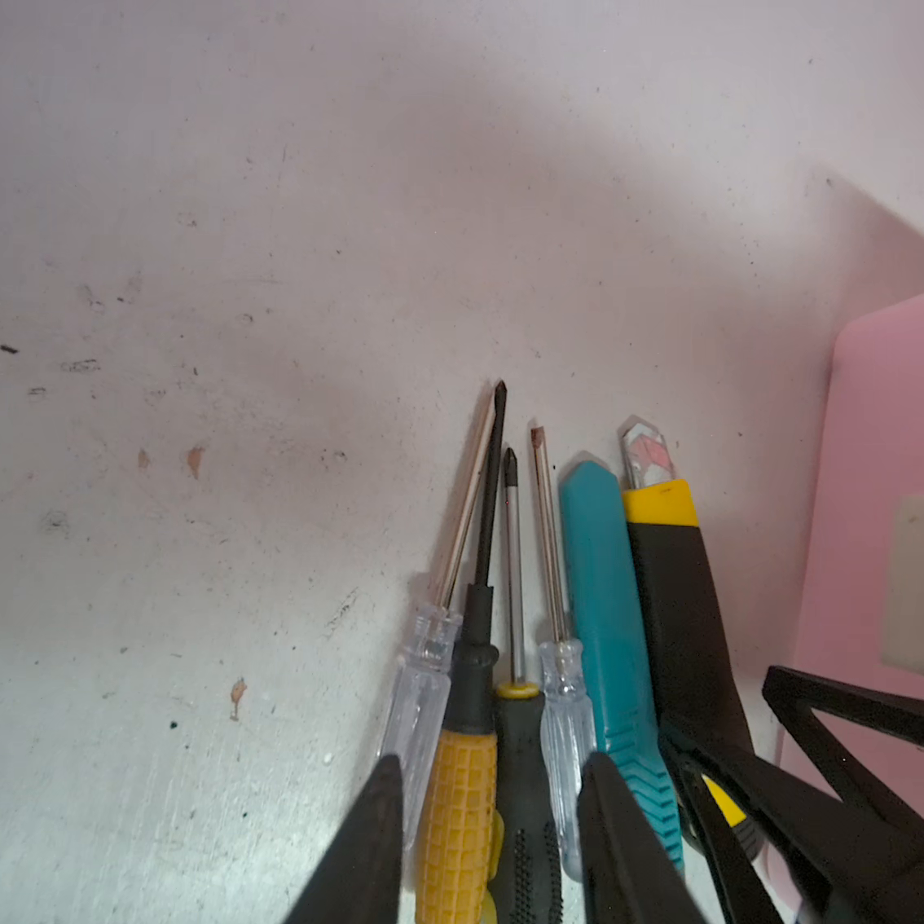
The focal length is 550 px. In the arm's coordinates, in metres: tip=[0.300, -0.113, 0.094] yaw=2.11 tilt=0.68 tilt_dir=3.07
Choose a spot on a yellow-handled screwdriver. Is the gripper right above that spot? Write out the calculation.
Yellow-handled screwdriver: pixel (458, 809)
Spot straight below the gripper: (367, 676)
Gap right in the picture ≈ 0.023 m
Gap up in the picture ≈ -0.034 m
Picture right, in the arm's axes = (cos(yaw), sin(yaw)) = (cos(2.11), sin(2.11)) = (-0.513, 0.858)
Picture up, in the arm's axes = (-sin(yaw), cos(yaw)) = (-0.858, -0.513)
Move = gap right × picture right + gap up × picture up = 0.023 × (-0.513, 0.858) + (-0.034) × (-0.858, -0.513) = (0.017, 0.037) m
Goal = tip + move = (0.300, -0.113) + (0.017, 0.037) = (0.317, -0.076) m
Distance to move = √(0.017² + 0.037²) = 0.041 m
Lined up (within 0.02 m)? 0.041 ≥ 0.02, so no
